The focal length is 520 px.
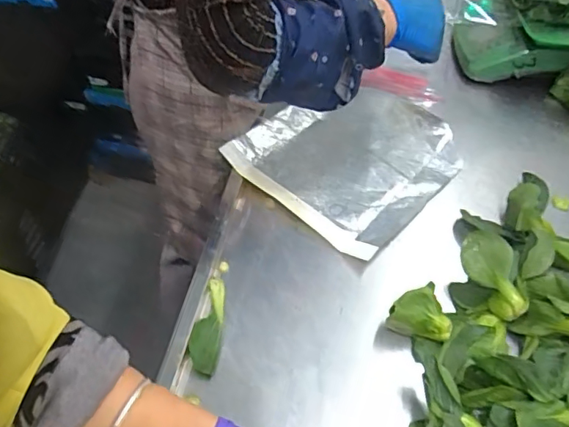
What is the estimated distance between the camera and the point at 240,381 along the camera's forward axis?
0.57 m

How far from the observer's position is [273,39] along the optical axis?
0.52 metres

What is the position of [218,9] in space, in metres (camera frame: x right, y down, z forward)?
(-0.062, -0.190, 0.487)

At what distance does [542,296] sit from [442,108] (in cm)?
46.5

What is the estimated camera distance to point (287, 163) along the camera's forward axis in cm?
77.4

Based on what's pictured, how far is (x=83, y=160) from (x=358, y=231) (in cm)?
128.1

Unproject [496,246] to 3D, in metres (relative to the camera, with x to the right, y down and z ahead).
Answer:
(0.256, 0.039, 0.628)

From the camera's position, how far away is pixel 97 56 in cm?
143.6

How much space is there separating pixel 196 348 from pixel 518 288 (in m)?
0.38

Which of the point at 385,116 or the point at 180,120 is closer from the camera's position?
the point at 180,120

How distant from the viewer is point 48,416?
0.37 metres

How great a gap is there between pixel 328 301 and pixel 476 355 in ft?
0.59

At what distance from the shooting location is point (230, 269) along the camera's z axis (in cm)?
66.5

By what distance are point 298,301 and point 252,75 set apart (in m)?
0.27

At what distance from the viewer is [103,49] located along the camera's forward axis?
55.82 inches

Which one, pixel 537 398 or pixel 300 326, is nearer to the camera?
pixel 537 398

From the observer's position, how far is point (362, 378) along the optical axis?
1.982 feet

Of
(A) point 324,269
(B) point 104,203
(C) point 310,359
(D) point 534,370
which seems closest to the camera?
(D) point 534,370

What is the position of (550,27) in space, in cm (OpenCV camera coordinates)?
(46.1, -32.3, 90.3)

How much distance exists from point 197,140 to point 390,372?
1.391 feet

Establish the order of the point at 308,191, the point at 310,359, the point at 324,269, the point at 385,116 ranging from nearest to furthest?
1. the point at 310,359
2. the point at 324,269
3. the point at 308,191
4. the point at 385,116

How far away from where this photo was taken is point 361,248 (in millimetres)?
690

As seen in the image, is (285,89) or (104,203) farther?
(104,203)
